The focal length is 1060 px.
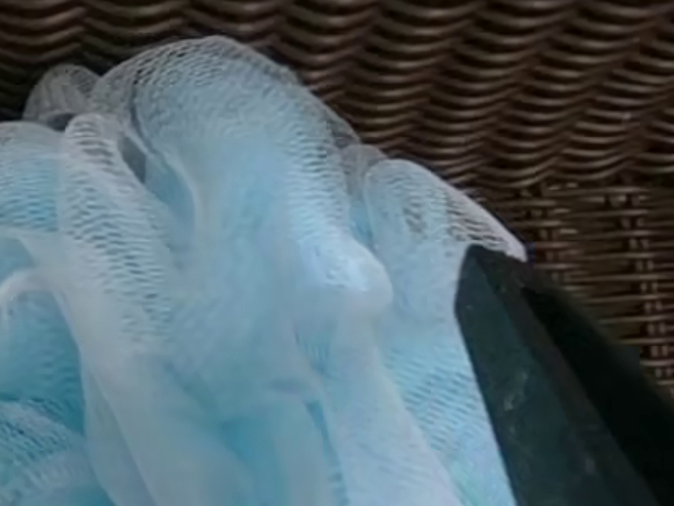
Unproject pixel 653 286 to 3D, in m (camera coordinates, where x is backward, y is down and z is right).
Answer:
(-0.312, 0.010, 0.084)

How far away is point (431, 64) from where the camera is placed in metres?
0.24

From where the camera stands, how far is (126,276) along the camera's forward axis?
0.15 m

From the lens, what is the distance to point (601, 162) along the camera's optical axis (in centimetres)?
30.6

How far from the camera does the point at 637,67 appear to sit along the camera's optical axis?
264 mm

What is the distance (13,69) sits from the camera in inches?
8.61

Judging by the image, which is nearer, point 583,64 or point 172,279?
point 172,279

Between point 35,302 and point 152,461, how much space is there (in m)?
0.03

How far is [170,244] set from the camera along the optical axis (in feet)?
0.50

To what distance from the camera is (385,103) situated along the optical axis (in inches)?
10.21

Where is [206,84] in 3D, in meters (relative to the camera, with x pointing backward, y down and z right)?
(-0.168, -0.027, -0.021)

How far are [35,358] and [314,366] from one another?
0.04m

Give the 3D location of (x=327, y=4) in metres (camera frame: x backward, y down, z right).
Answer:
(-0.217, -0.049, -0.003)

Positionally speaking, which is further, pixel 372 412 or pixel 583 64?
pixel 583 64

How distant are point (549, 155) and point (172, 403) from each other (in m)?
0.17

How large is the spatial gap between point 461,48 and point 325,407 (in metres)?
0.11

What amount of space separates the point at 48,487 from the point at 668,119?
203mm

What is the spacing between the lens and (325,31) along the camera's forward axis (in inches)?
8.93

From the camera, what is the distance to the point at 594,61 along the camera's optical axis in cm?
25.6

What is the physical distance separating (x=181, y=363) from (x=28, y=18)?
3.62 inches
